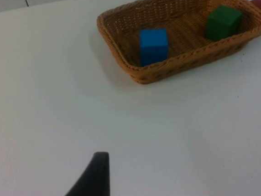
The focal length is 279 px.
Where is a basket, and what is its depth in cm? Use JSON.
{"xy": [151, 72], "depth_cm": 46.5}
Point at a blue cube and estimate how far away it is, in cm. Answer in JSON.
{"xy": [153, 46], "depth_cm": 49.9}
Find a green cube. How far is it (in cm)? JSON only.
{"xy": [223, 22], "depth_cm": 52.3}
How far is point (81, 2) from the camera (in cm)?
72.0
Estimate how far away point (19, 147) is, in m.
0.46
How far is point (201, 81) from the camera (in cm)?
51.9
